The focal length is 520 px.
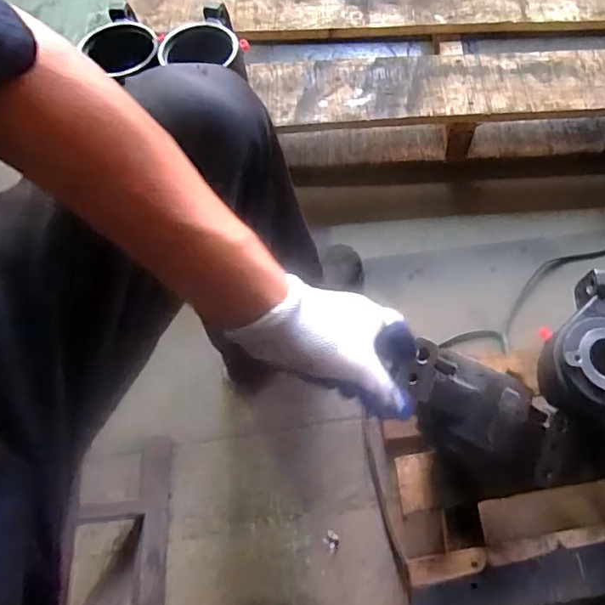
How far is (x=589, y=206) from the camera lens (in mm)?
832

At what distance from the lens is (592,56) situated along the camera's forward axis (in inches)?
31.12

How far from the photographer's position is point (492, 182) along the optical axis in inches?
34.68

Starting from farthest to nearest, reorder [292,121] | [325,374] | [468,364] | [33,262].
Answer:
[292,121]
[468,364]
[33,262]
[325,374]

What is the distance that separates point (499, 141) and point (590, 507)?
59.7 cm

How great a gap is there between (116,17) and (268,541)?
80.1 cm

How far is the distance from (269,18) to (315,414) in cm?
68.3

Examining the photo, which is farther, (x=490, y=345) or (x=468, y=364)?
(x=490, y=345)

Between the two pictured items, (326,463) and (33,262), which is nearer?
(33,262)

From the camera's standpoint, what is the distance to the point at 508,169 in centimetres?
87.2

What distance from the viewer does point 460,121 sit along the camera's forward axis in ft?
2.636

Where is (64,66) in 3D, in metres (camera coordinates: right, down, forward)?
(-0.128, -0.131, 0.297)

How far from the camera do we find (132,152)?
317 millimetres

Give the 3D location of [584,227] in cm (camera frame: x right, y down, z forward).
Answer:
(48.1, -12.4, 81.7)

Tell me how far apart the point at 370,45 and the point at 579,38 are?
1.523ft

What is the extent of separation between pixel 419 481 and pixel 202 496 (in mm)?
303

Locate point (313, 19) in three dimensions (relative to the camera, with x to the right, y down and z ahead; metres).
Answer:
(0.016, -0.523, 0.903)

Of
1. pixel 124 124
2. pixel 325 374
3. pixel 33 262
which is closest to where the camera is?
pixel 124 124

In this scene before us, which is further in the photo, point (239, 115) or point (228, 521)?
point (228, 521)

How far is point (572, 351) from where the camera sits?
1.849ft

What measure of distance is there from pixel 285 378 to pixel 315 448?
0.102 metres

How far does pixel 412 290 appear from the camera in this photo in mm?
819

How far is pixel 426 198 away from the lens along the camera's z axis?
2.883ft
